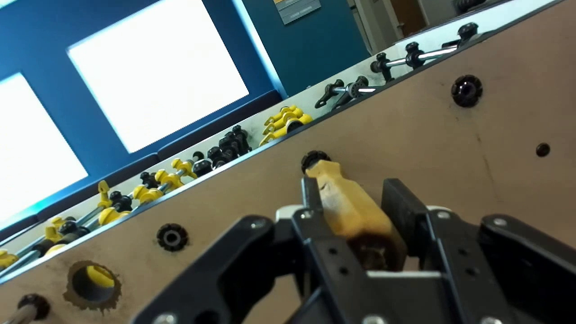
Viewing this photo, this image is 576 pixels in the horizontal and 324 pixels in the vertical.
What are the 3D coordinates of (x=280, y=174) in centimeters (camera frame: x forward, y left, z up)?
(29.4, 0.9, -1.1)

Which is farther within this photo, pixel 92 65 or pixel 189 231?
pixel 92 65

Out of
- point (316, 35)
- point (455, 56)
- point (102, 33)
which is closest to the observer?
point (455, 56)

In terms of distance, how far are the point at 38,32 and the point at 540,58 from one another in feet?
12.194

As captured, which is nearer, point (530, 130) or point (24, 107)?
point (530, 130)

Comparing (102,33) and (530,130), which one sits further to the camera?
(102,33)

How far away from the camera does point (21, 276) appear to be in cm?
30.5

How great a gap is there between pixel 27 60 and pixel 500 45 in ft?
12.262

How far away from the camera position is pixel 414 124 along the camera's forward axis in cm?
29.2

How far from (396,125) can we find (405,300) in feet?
0.740

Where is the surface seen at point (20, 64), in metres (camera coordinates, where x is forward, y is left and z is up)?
(2.927, 2.395, 0.874)

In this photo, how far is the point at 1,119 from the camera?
298.5 centimetres

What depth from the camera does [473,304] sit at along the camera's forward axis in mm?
74

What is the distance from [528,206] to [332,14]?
5.136 feet

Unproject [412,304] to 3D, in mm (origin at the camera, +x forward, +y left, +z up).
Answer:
(85, -31, -36)

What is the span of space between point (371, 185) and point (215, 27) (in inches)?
122.39

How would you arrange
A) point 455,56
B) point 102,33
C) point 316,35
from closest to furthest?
point 455,56, point 316,35, point 102,33

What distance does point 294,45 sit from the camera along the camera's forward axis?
5.471 ft

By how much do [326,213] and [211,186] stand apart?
16.6cm

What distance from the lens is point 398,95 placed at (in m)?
0.285

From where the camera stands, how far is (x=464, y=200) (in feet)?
1.023

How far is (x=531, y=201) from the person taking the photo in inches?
12.40

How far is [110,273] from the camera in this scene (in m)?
0.307
